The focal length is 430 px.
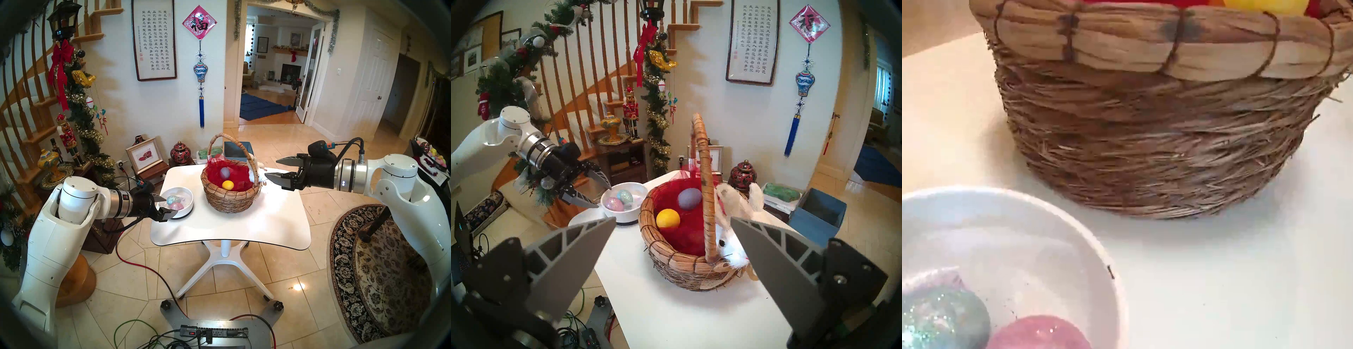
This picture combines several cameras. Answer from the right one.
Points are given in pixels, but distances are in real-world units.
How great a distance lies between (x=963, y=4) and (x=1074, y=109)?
3.019 metres

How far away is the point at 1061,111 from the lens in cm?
22.7

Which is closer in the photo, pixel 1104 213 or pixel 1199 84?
pixel 1199 84

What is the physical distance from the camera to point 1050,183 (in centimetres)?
27.7

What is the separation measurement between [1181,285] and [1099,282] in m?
0.079

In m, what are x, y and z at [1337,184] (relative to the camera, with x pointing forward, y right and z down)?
(0.338, 0.159, 0.005)

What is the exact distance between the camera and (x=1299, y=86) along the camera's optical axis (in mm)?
219

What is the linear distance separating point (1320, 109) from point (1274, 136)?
0.700 feet

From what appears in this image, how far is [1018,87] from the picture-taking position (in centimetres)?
23.6

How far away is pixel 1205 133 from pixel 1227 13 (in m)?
0.059

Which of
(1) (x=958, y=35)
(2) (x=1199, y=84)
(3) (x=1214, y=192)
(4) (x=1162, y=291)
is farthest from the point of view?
(1) (x=958, y=35)

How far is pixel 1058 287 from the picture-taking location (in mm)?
191

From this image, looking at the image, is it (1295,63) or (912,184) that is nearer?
(1295,63)

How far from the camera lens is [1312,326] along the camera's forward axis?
9.01 inches

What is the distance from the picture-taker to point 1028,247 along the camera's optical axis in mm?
195

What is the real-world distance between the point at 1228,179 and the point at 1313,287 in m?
0.080

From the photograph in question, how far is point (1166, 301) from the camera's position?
8.88 inches

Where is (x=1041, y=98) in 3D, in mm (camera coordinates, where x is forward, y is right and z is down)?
(226, -43, -41)

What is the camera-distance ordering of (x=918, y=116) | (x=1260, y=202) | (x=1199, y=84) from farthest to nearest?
(x=918, y=116) → (x=1260, y=202) → (x=1199, y=84)

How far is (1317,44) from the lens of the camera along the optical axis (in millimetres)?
206

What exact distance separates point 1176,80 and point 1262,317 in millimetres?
130

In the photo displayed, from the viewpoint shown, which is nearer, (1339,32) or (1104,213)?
(1339,32)

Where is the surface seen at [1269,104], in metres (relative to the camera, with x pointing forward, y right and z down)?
(0.224, 0.070, -0.035)
